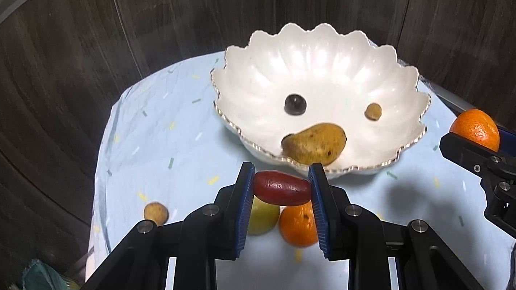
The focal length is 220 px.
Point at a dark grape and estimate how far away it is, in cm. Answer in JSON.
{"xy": [295, 104], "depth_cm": 28.8}
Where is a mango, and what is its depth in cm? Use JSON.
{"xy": [315, 144], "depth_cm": 21.7}
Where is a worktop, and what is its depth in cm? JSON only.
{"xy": [146, 133], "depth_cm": 27.7}
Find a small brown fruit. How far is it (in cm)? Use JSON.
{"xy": [373, 111], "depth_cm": 28.4}
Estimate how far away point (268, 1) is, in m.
0.604
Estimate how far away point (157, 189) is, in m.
0.221
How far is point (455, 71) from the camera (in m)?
0.383
